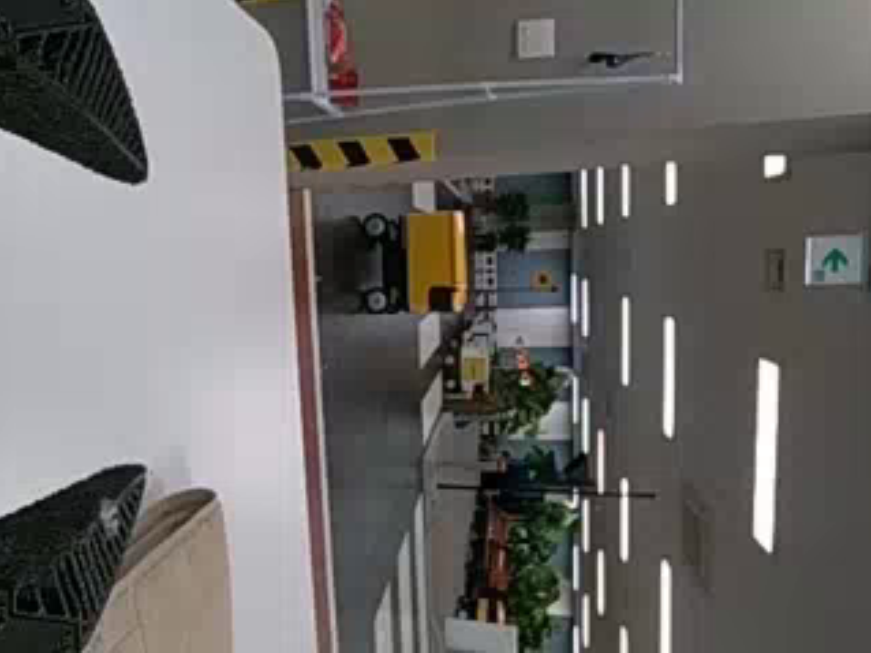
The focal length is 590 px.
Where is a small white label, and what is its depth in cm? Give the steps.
Pixel: (836, 252)
Edge pixels: (836, 236), (836, 285)
Size in the image = 285 - 236 = 49 px
True size: about 23.0 cm
Depth = focal length * true size / size in the image = 590 * 23.0 / 49 = 276.9 cm
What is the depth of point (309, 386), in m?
3.18
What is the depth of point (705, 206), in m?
5.08
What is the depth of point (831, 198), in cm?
309.4
